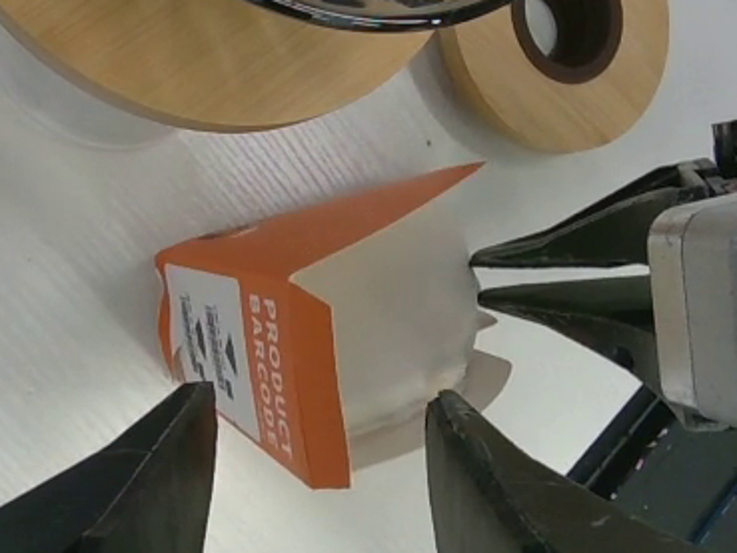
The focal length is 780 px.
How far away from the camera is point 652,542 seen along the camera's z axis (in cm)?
8.0

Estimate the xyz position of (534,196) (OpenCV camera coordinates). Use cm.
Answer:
(7.7, -3.7, 37.6)

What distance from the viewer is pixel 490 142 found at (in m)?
0.364

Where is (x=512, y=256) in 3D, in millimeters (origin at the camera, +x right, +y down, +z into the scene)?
(51, -7, 284)

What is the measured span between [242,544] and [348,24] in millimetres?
252

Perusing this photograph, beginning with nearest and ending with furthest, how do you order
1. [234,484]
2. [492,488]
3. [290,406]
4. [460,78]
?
[492,488] → [290,406] → [234,484] → [460,78]

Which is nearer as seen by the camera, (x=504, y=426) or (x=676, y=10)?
(x=504, y=426)

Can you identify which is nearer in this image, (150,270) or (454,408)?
(454,408)

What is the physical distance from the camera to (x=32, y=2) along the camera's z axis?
14.1cm

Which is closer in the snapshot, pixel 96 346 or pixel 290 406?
pixel 290 406

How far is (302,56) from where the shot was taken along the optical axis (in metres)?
0.165

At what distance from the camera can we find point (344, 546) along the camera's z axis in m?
0.333

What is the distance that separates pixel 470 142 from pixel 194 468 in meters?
0.259

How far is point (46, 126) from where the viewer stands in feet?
0.900

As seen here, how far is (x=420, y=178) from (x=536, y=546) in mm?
269

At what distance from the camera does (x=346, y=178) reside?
330 millimetres

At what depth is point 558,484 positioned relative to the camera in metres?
0.098

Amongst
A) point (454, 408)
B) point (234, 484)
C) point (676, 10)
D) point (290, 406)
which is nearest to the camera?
point (454, 408)

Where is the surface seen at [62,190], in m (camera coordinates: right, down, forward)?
(-0.111, -0.031, 0.277)

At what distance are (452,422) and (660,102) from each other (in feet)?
1.107

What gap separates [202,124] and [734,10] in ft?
1.237

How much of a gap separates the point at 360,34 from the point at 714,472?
0.359m

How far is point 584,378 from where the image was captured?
0.395 m
